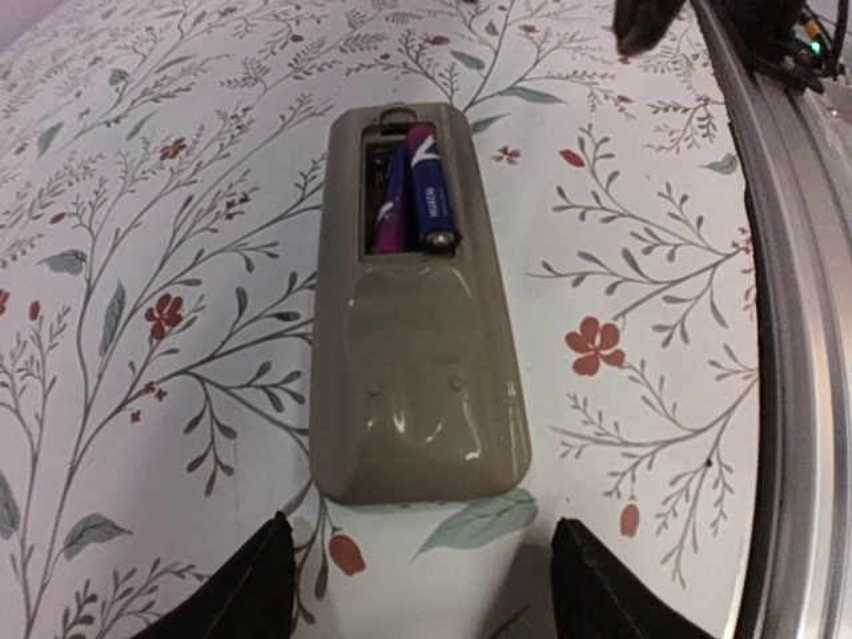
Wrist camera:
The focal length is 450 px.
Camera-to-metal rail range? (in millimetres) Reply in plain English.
From the lens, the metal rail is about 123 millimeters away.

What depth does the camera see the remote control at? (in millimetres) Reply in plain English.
The scene depth at the remote control is 96 millimeters.

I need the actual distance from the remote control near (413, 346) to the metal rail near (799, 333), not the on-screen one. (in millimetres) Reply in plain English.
Measured in 3D, the distance from the remote control to the metal rail is 139 millimeters.

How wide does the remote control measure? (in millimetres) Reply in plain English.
Width-wise, the remote control comes in at 46 millimeters.

